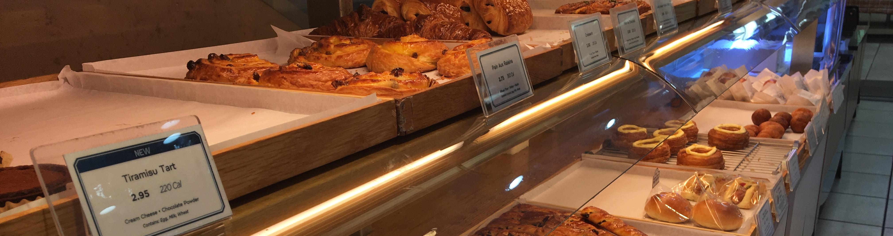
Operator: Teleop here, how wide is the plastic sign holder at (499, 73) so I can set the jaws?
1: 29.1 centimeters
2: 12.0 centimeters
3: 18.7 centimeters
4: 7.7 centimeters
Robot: 4
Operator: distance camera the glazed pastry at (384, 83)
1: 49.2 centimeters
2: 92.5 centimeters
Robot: 2
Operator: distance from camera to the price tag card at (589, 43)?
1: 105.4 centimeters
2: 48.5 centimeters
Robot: 1
